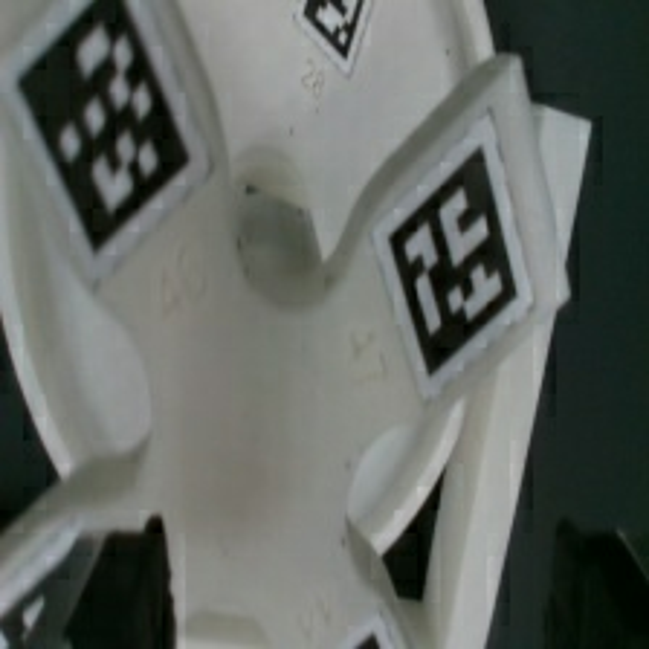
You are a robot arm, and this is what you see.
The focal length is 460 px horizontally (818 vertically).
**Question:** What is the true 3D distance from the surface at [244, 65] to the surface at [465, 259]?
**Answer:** ~12cm

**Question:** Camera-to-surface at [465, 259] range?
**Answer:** ~9cm

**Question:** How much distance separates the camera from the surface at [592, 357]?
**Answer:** ~23cm

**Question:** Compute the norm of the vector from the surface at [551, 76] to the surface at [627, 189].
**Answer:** ~5cm

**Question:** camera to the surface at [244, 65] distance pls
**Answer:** ~18cm

